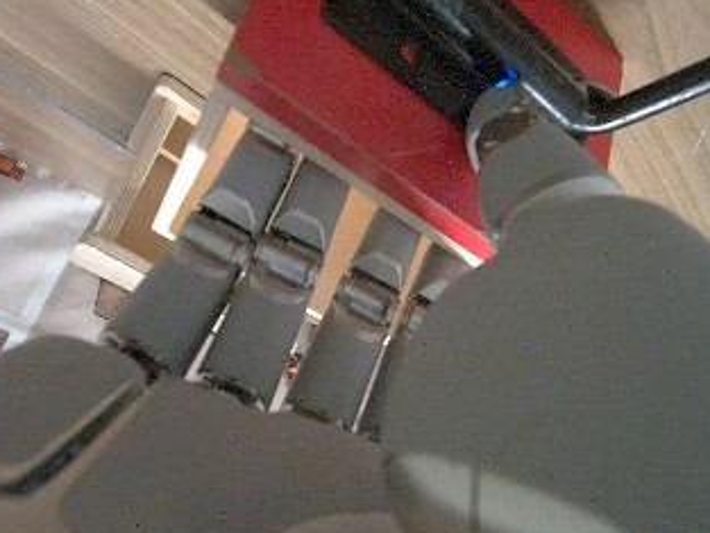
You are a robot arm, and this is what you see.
Query: Between the spot at 348,94 and the spot at 110,162, how much farther out is the latter? In centimeters, please.
Result: 41.4 centimetres.
Query: What's the distance from my viewpoint to the spot at 232,23? In centimeters, please.
Result: 24.7 centimetres.
Query: In this picture, how far from the camera is the spot at 150,214? In centimeters, please.
Result: 31.6 centimetres.
Query: What's the camera depth reading for the spot at 125,237? In centimeters, please.
Result: 30.0 centimetres.
Query: How far does the camera sit from the spot at 78,300? In centimeters, please.
Result: 68.1 centimetres.
Query: What is the depth value of the spot at 182,12? In centimeters, please.
Result: 25.4 centimetres.
